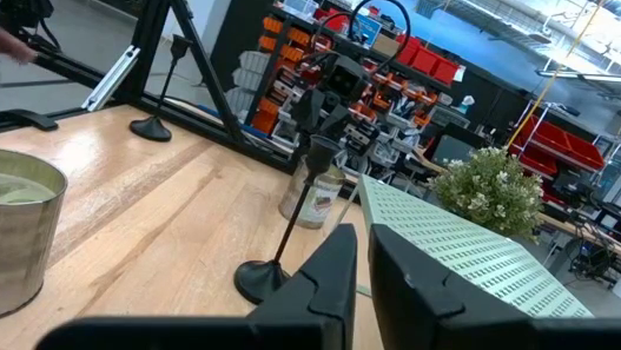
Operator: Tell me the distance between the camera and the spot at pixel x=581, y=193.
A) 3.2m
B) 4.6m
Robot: A
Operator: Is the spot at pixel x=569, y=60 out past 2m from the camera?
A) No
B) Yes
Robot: B
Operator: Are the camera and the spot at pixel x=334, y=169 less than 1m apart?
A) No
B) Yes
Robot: B
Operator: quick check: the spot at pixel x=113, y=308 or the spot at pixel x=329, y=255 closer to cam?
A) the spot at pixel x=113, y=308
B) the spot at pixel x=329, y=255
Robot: B
